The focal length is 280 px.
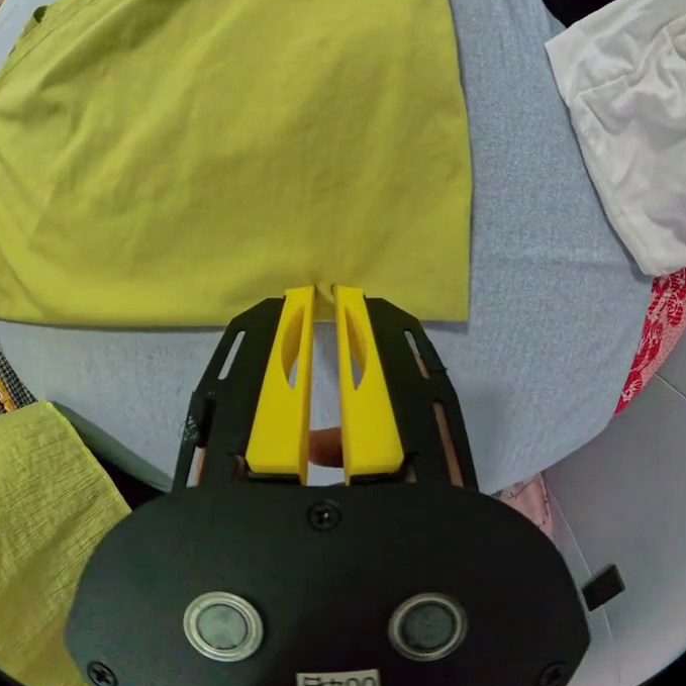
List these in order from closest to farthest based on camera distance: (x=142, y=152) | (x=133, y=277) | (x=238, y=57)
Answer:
(x=238, y=57) < (x=142, y=152) < (x=133, y=277)

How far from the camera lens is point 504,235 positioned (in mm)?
194

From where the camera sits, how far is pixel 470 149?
16.8 cm

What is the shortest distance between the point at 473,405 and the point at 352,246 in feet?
0.64

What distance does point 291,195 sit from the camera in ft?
0.62

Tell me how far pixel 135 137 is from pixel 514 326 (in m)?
0.39

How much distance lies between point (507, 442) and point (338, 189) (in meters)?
0.32

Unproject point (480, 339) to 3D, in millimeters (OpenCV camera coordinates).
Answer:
(121, 0, 234)

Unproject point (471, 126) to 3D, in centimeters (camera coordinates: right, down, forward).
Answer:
(10.0, -15.8, 15.9)

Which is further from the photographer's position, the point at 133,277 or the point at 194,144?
the point at 133,277

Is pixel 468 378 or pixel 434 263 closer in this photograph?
pixel 434 263

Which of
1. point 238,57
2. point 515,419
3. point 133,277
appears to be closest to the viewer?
point 238,57

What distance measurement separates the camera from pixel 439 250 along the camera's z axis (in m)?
0.20

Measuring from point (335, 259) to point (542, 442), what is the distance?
0.32 metres

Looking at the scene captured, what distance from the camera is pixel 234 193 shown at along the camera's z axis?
19.1cm

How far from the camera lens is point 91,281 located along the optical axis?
233 mm

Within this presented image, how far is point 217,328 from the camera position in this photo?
24.5 centimetres

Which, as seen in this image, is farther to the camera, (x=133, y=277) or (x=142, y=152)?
(x=133, y=277)

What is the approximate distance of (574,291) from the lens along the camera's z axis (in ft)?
0.68

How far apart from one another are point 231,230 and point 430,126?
0.17 metres

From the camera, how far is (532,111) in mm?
146

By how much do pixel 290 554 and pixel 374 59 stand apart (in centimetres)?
26.0

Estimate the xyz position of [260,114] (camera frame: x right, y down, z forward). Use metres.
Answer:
(-0.063, -0.171, 0.162)
